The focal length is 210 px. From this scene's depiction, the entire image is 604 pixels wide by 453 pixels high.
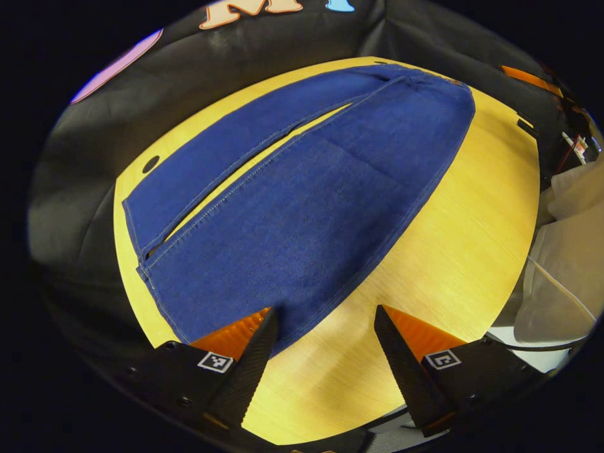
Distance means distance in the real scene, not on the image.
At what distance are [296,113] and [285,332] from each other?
0.307m

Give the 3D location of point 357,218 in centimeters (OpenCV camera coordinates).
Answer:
(4.9, -0.8, 17.5)

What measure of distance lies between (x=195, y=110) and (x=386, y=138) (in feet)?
1.450

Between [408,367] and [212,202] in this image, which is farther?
[212,202]

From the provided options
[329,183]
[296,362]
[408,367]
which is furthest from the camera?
[329,183]

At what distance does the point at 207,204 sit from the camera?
0.209 metres

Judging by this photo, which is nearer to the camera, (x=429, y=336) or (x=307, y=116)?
(x=429, y=336)

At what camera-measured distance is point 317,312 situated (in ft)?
0.491

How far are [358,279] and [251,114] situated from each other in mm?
306

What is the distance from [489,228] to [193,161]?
37.8 centimetres

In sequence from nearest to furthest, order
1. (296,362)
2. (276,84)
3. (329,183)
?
(296,362) < (329,183) < (276,84)

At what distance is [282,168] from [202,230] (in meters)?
0.115

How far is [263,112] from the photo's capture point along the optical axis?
0.267 metres

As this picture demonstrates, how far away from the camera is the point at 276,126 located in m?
0.245

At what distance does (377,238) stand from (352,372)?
13.8cm

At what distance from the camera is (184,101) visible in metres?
0.334

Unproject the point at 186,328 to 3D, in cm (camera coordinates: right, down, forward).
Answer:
(-12.3, 11.6, 15.8)

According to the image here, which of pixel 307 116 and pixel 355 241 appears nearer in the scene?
pixel 355 241

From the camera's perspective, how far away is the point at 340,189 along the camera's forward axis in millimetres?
190

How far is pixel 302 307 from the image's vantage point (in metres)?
0.153

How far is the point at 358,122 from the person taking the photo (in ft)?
0.748

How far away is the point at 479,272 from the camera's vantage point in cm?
13.1

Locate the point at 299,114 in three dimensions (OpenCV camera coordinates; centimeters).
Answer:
(-0.8, -18.3, 25.0)
